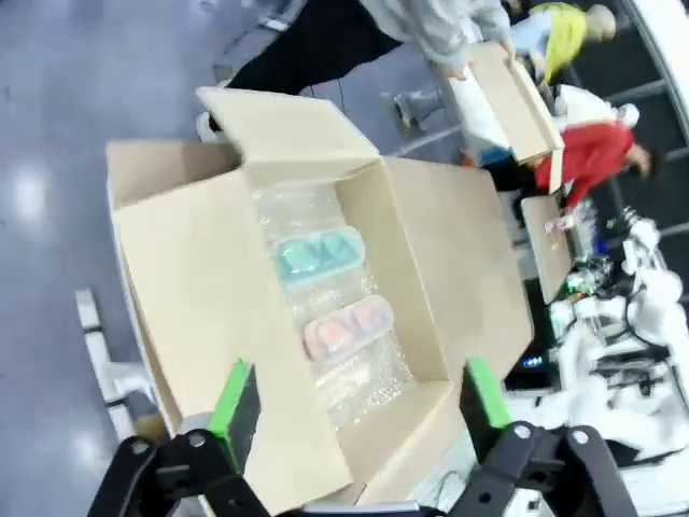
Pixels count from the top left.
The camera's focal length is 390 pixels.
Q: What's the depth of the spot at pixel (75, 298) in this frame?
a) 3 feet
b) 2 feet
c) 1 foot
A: a)
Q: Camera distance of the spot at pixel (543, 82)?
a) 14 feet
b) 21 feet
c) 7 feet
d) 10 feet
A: c)
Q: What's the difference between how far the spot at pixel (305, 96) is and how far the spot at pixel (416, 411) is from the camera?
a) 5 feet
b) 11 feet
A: a)
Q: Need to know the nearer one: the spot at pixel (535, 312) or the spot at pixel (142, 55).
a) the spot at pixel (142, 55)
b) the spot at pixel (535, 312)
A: a)
